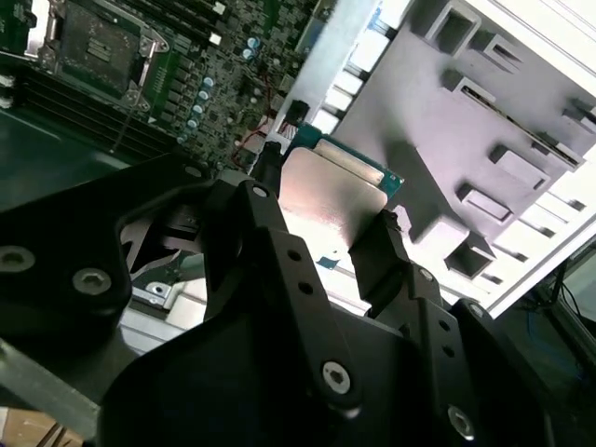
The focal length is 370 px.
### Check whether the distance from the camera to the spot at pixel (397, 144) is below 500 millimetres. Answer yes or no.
yes

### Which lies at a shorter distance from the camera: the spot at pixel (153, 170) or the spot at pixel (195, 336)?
the spot at pixel (195, 336)

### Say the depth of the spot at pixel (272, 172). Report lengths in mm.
129 millimetres

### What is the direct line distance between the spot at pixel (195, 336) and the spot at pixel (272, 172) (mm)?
74 millimetres

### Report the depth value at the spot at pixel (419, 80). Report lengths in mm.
322 millimetres

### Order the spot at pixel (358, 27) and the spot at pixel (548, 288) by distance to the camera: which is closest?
the spot at pixel (358, 27)

